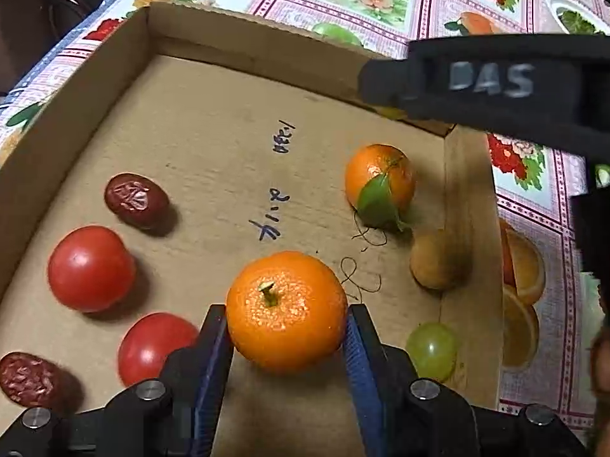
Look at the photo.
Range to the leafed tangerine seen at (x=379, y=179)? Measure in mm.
163 millimeters

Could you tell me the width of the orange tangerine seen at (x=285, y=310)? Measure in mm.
35 millimeters

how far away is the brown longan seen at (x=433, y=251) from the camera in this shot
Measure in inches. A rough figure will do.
6 inches

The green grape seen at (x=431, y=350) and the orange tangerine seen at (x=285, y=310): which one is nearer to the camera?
the orange tangerine

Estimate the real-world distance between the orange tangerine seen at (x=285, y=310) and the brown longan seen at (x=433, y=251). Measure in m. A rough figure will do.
0.09 meters

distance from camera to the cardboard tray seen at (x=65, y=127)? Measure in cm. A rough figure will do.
16 centimeters

